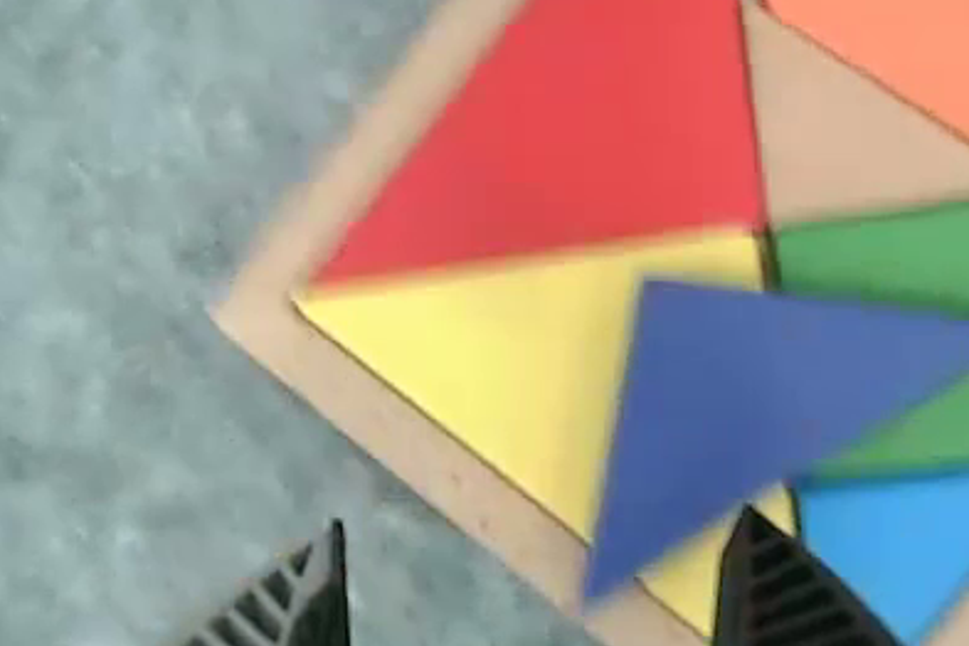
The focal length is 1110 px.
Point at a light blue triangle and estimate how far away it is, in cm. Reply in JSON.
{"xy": [911, 528], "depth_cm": 15.3}
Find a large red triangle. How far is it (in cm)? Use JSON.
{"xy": [627, 85], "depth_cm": 16.3}
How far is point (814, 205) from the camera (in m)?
0.158
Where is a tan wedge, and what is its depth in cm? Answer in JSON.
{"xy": [837, 146], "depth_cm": 15.8}
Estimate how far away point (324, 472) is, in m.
0.178
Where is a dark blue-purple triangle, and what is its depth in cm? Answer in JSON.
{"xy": [763, 393], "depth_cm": 15.3}
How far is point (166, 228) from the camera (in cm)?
18.5
